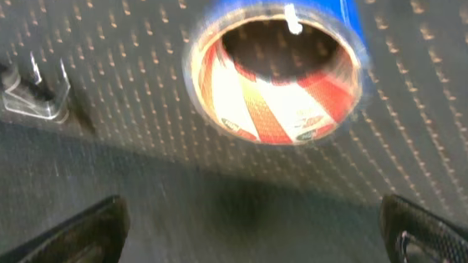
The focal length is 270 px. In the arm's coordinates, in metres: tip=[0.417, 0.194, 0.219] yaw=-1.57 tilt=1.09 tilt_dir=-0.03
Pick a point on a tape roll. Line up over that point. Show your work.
Tape roll: at (276, 54)
Spot straight below the gripper: (240, 262)
Gap right in the picture ≈ 0.012 m
Gap up in the picture ≈ 0.094 m
Picture right, in the arm's axes = (cos(yaw), sin(yaw)) = (cos(-1.57), sin(-1.57)) = (0.001, -1.000)
Picture up, in the arm's axes = (-sin(yaw), cos(yaw)) = (1.000, 0.001)
Move = gap right * picture right + gap up * picture up = 0.012 * (0.001, -1.000) + 0.094 * (1.000, 0.001) = (0.094, -0.012) m
New position = tip + move = (0.417, 0.194) + (0.094, -0.012) = (0.511, 0.182) m
Length of the move = sqrt(0.094^2 + (-0.012)^2) = 0.095 m
Lined up before the move (within 0.02 m)? 0.095 >= 0.02, so no
